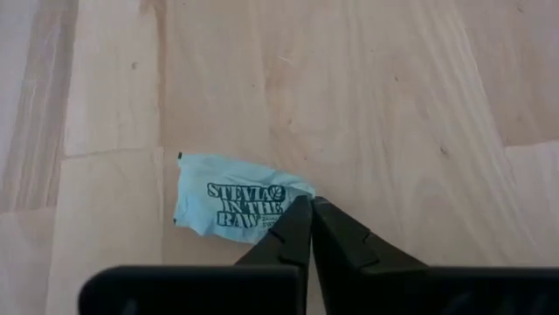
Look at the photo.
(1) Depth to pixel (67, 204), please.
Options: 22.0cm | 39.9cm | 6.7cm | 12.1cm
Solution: 12.1cm
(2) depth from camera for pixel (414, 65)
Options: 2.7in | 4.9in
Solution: 4.9in
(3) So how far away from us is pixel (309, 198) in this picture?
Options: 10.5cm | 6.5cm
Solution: 10.5cm
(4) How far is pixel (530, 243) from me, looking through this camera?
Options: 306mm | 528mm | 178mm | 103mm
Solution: 103mm
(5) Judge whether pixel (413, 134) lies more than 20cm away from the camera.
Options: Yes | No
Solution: No
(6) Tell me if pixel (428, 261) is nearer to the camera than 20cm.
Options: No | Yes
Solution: Yes
